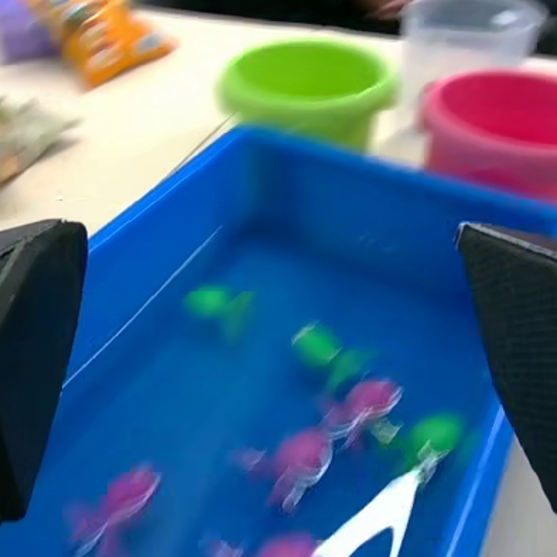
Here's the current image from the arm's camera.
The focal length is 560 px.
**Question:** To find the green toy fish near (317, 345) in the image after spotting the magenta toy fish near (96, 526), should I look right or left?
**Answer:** right

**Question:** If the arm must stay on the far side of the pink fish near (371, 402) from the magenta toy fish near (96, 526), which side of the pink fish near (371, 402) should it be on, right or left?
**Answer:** right

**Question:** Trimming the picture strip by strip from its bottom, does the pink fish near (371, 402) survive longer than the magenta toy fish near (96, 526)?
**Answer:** yes

